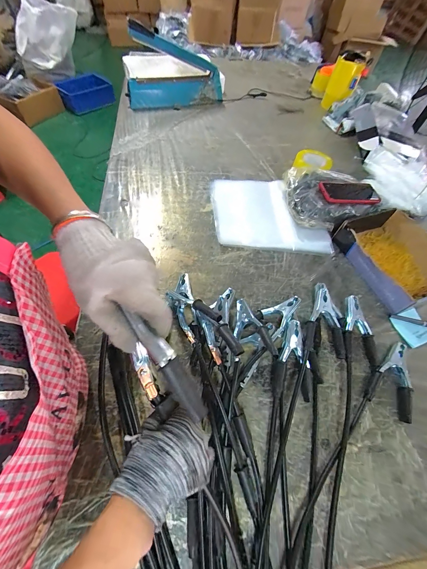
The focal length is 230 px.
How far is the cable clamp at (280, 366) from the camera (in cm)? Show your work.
Opposite edges: (292, 319), (307, 402)
True size ≈ 16.5 cm
Size in pixels = √((307 − 292)² + (402 − 319)²) = 84 px
Depth = focal length × true size ÷ size in pixels = 230 × 16.5 ÷ 84 = 45.2 cm
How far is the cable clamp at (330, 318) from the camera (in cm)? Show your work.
Opposite edges: (317, 283), (344, 358)
True size ≈ 17.2 cm
Size in pixels = √((344 − 317)² + (358 − 283)²) = 80 px
Depth = focal length × true size ÷ size in pixels = 230 × 17.2 ÷ 80 = 49.5 cm
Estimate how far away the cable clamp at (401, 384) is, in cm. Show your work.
Opposite edges: (402, 343), (400, 421)
True size ≈ 15.4 cm
Size in pixels = √((402 − 400)² + (421 − 343)²) = 78 px
Depth = focal length × true size ÷ size in pixels = 230 × 15.4 ÷ 78 = 45.4 cm
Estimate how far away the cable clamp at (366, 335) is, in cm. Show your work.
Opposite edges: (350, 295), (374, 370)
True size ≈ 16.9 cm
Size in pixels = √((374 − 350)² + (370 − 295)²) = 79 px
Depth = focal length × true size ÷ size in pixels = 230 × 16.9 ÷ 79 = 49.2 cm
